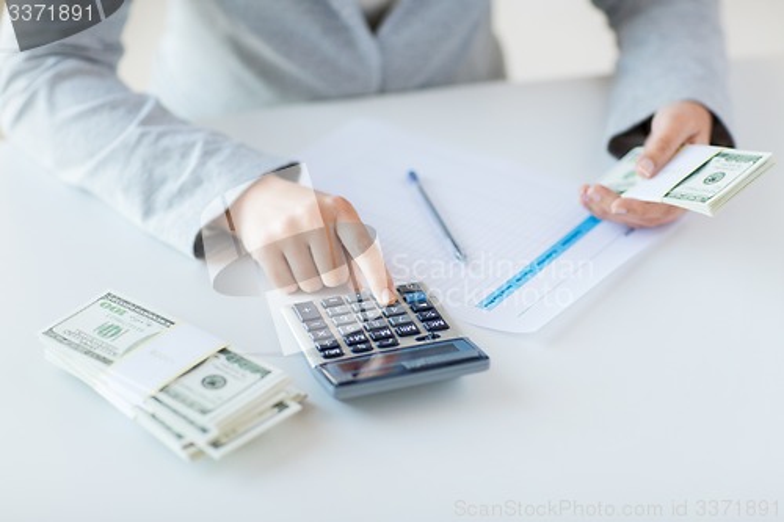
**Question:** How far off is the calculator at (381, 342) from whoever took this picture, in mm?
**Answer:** The z-distance from the camera to the calculator at (381, 342) is 881 mm.

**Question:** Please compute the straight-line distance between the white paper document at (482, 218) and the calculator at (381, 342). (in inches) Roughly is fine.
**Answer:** A string stretched from the white paper document at (482, 218) to the calculator at (381, 342) would measure 8 in.

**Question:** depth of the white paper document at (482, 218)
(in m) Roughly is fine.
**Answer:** Measured from the camera, the white paper document at (482, 218) is 1.04 m away.

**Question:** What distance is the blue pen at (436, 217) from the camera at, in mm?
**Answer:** The estimated depth of the blue pen at (436, 217) from the camera is 1036 mm.

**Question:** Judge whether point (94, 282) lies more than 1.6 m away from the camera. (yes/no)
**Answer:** no

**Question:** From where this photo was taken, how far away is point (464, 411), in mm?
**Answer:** The distance from the camera to point (464, 411) is 855 mm.

